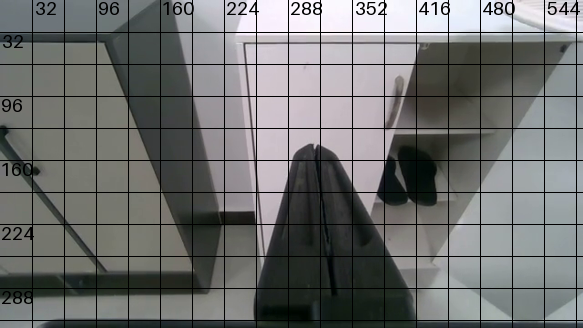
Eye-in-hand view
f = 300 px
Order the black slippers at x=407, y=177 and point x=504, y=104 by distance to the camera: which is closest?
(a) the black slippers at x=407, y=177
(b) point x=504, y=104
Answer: (b) point x=504, y=104
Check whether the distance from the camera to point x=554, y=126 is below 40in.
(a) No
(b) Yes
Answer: (b) Yes
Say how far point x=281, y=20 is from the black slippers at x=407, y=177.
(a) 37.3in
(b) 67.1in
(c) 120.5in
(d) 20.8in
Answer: (d) 20.8in
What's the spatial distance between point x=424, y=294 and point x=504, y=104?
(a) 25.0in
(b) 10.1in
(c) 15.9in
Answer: (a) 25.0in
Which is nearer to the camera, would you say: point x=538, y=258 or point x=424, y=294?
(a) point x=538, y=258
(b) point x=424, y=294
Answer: (a) point x=538, y=258
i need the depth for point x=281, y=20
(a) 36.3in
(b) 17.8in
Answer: (b) 17.8in
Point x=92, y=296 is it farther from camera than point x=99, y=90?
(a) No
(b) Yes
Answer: (b) Yes
